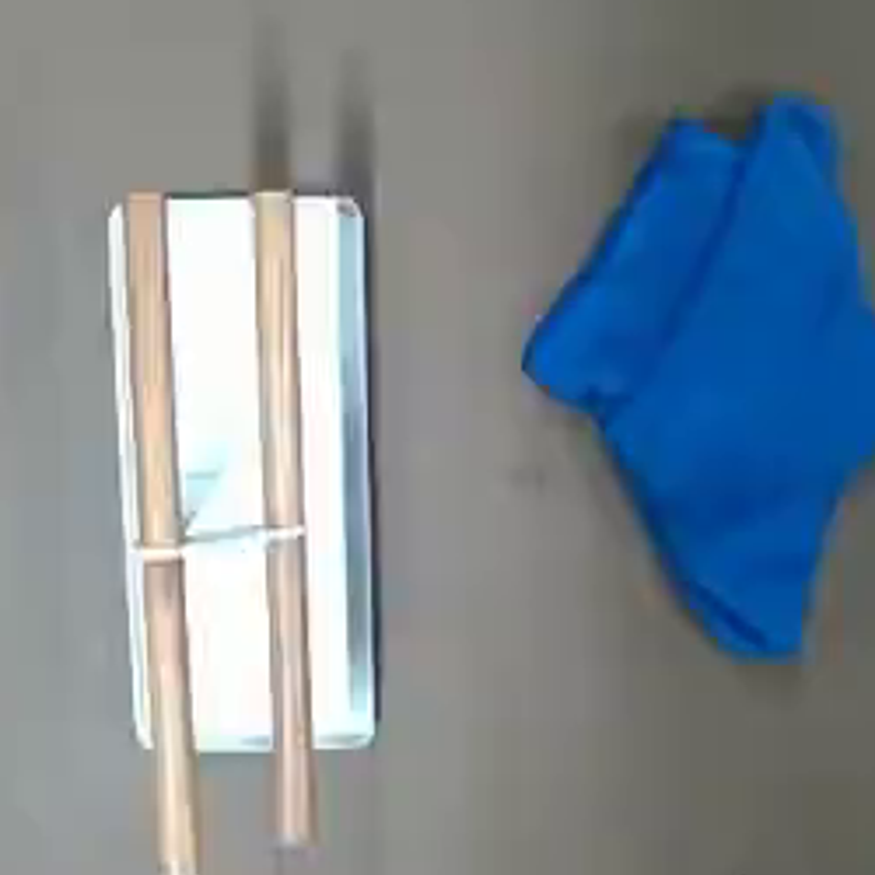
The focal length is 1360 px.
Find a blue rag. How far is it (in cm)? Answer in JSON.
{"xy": [715, 337], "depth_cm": 57.0}
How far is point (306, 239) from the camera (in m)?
0.571
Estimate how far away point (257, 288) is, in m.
0.486
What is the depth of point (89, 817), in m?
0.617
